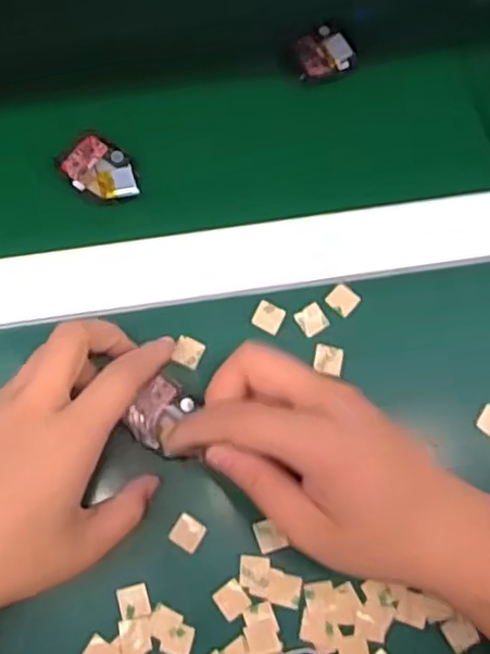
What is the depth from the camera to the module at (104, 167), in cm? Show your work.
Opposite edges: (57, 166), (135, 166)
Physical span across the view ≈ 4.6 cm
Span in pixels = 135 - 57 = 78 px
Focal length ≈ 690 px
Distance from the camera = focal length × physical span / span in pixels = 690 × 4.6 / 78 = 40.7 cm
